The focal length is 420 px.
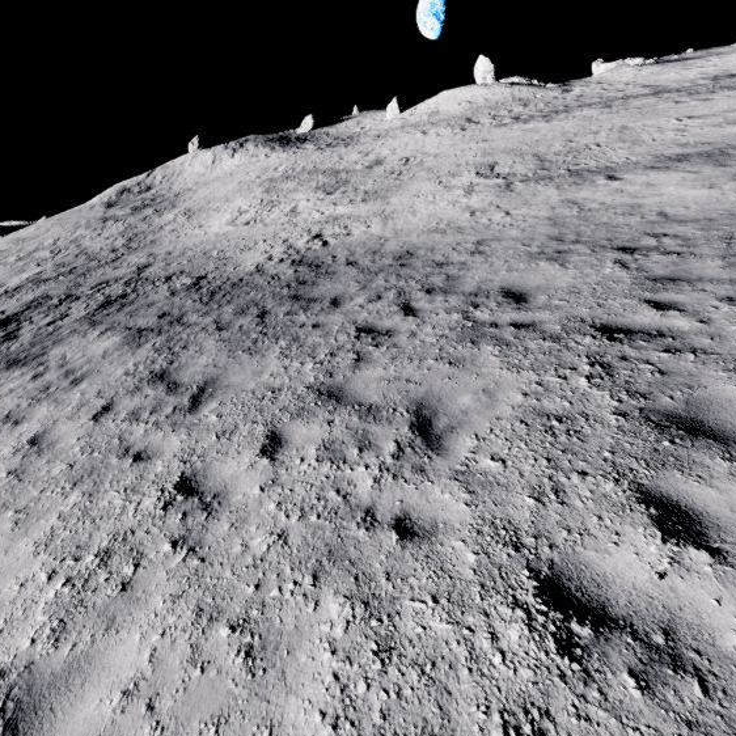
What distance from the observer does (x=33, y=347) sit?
12.7 metres

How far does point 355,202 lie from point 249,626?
24.3 metres

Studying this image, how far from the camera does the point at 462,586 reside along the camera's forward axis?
3.01m

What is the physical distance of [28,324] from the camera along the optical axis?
52.2 ft

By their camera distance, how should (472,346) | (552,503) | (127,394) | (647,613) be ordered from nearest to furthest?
(647,613), (552,503), (472,346), (127,394)

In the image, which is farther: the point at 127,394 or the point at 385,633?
the point at 127,394

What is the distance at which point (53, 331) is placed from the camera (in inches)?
549

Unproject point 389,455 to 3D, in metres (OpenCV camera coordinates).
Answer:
(0.24, 0.94, 4.52)

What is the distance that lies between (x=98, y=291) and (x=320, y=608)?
20160mm

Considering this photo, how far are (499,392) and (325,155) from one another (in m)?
47.5

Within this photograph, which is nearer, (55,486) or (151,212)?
(55,486)

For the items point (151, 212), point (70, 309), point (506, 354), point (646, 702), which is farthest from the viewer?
point (151, 212)

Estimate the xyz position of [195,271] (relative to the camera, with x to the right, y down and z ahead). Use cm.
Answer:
(-740, -417, 1843)

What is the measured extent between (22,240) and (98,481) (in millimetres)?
50628

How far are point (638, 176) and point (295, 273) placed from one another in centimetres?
1224

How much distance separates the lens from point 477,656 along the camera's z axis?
2585 millimetres

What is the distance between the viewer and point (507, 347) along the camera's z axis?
5.94 meters

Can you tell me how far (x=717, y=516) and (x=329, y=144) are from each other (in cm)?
5894

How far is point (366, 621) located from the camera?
9.80ft

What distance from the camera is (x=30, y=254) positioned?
36.0m

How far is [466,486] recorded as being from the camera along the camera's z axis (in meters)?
3.82

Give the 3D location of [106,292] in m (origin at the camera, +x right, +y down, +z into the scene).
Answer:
(-11.05, -3.21, 18.27)

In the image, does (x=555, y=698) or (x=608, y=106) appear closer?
(x=555, y=698)
